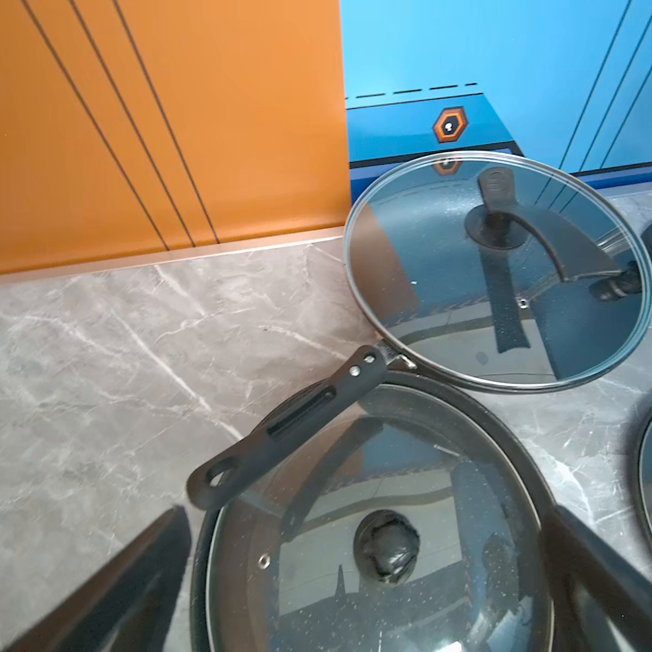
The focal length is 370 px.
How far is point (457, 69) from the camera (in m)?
0.422
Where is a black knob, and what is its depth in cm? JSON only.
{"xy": [385, 545], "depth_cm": 24.0}
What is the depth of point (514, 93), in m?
0.455
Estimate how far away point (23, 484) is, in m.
0.343
